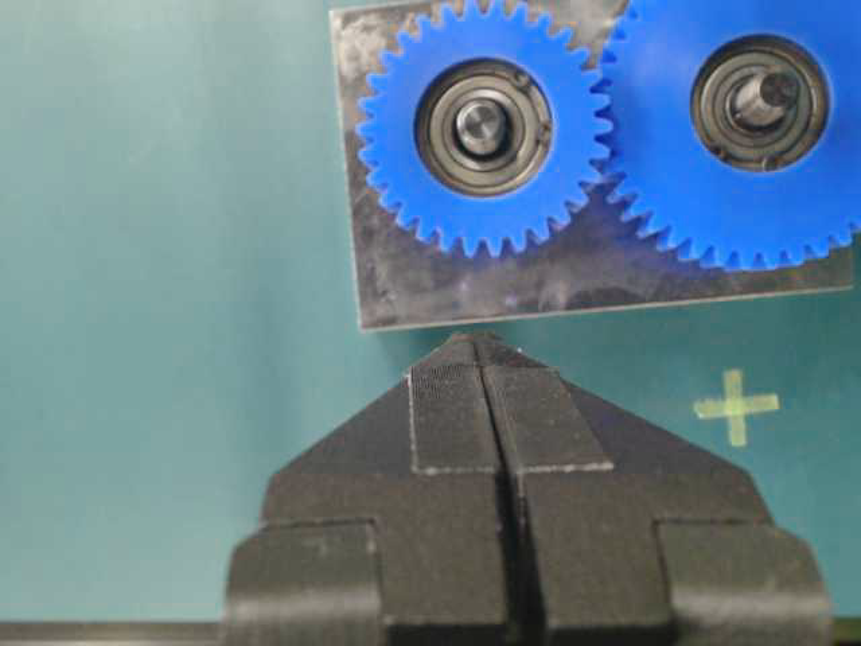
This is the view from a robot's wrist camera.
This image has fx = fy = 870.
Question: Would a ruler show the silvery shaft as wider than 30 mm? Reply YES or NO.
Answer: NO.

